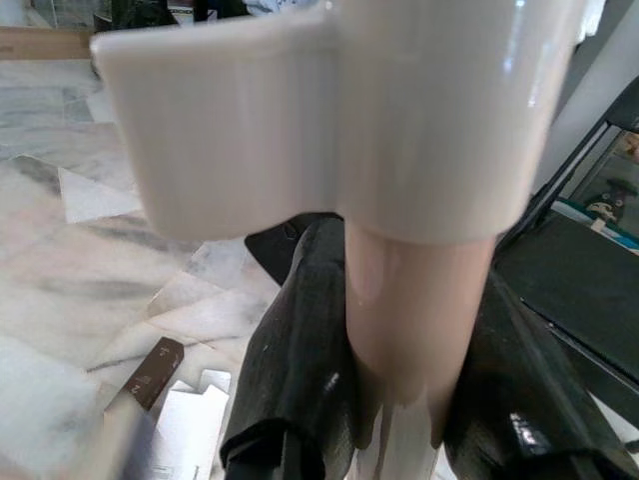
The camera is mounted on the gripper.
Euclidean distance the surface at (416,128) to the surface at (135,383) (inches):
28.8
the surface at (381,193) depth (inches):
2.4
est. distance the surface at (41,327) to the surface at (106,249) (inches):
8.6
